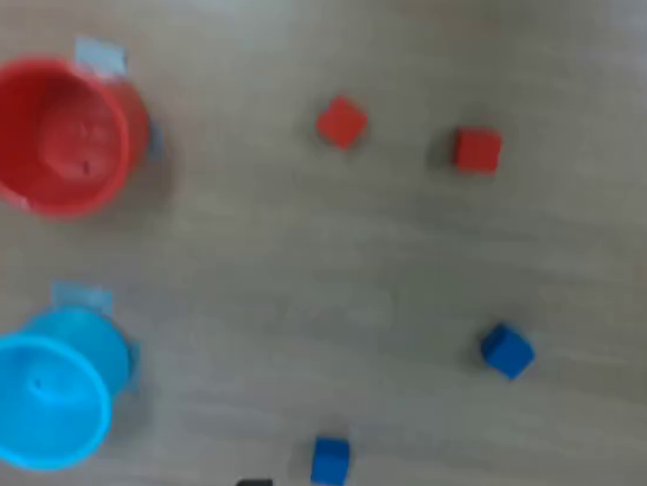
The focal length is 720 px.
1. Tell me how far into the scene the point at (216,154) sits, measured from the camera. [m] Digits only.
0.496
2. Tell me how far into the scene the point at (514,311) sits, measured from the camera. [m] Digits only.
0.523
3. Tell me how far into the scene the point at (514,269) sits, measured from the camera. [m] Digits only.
0.513
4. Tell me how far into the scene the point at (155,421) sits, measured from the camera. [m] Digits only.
0.559
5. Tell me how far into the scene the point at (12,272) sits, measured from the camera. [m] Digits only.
0.526
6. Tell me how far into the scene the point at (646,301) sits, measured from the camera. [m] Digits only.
0.518
